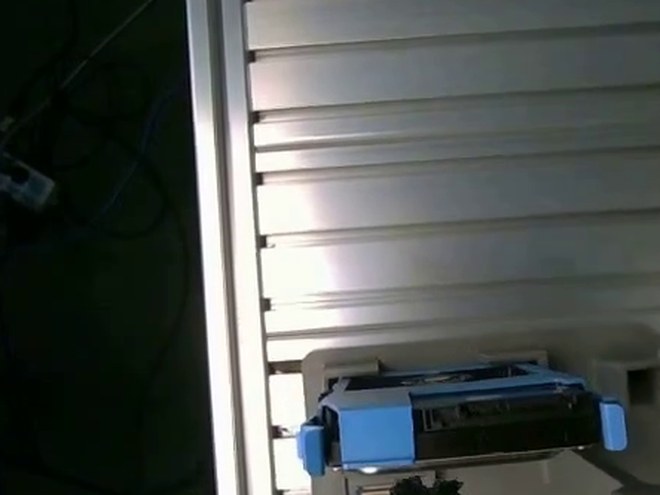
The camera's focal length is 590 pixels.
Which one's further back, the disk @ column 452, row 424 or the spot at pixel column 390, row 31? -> the spot at pixel column 390, row 31
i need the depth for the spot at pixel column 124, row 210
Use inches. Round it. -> ~48 in
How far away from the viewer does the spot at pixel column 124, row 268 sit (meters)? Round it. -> ~1.21 m
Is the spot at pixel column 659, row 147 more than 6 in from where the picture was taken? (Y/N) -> Y
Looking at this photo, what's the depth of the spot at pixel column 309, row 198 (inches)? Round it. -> ~15 in
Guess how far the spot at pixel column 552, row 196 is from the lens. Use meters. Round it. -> ~0.36 m
